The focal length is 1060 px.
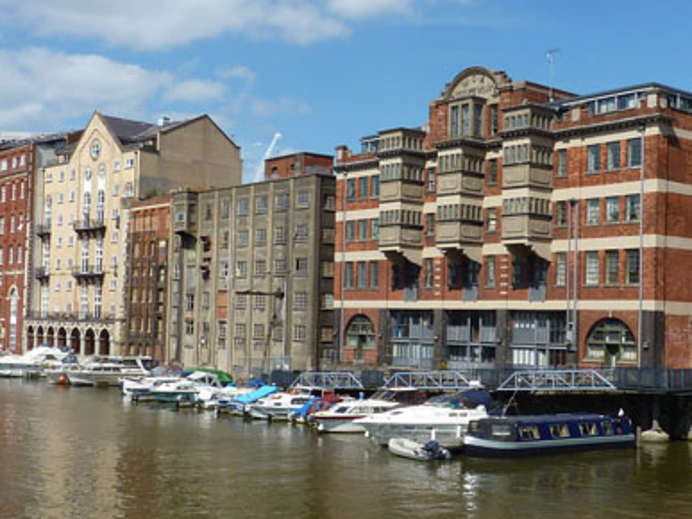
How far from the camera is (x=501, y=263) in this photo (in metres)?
74.2

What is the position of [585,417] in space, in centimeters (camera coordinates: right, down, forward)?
(1281, 846, 5592)

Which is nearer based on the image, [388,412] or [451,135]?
[388,412]

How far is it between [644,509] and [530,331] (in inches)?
1294

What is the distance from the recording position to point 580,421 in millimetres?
55526

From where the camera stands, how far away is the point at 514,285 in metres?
73.1

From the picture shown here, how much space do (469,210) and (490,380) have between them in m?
14.4

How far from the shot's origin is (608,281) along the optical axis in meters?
67.2

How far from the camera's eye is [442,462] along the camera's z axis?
51466 mm

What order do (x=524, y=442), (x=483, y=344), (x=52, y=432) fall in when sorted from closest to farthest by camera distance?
(x=524, y=442), (x=52, y=432), (x=483, y=344)

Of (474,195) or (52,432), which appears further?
(474,195)

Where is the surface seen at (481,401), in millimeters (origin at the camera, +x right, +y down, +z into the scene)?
(7868, 8217, 60773)

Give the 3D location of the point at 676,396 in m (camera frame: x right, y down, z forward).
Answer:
(19.17, 7.92, 60.40)

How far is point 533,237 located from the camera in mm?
70394

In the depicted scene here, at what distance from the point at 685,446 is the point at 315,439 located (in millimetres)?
20832

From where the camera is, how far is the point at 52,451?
53.4 m

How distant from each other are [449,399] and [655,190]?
18337 millimetres

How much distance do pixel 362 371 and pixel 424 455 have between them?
26.4m

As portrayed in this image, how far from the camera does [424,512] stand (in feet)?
124

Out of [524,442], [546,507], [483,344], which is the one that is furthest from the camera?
[483,344]

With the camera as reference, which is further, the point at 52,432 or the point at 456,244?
the point at 456,244

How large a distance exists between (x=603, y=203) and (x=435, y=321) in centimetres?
1719

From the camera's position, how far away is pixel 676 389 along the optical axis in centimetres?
5937
